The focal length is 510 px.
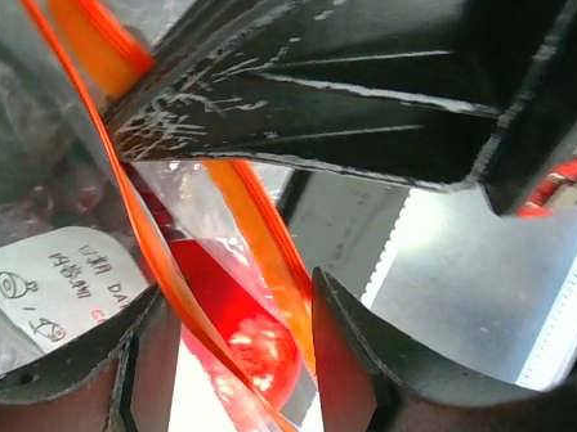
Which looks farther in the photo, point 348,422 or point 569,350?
point 569,350

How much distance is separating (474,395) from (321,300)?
67mm

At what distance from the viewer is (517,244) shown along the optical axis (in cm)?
60.7

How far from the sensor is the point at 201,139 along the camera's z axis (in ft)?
0.36

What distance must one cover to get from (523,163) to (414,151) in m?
0.02

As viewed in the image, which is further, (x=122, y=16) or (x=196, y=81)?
(x=122, y=16)

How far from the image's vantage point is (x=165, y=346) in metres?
0.12

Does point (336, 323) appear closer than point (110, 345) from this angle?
No

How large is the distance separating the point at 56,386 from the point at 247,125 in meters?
0.07

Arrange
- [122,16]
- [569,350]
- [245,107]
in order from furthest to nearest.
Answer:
[569,350] > [122,16] > [245,107]

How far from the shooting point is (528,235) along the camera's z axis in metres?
0.62

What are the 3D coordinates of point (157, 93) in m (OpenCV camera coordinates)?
(-0.026, -0.024, 0.099)

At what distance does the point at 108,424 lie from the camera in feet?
0.23

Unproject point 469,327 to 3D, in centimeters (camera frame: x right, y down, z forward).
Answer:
(20.8, 12.9, 59.8)

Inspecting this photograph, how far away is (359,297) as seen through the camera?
47.8 centimetres

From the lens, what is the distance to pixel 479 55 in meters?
0.10

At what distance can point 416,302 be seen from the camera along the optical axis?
1.744 feet

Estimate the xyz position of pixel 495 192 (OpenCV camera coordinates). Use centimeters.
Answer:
(4.4, -0.5, 11.1)

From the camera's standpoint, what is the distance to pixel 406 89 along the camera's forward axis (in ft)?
0.32

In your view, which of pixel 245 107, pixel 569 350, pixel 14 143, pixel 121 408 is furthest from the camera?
pixel 569 350

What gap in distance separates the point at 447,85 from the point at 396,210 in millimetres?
381

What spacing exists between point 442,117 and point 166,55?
61 millimetres

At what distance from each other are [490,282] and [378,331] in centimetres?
54.1
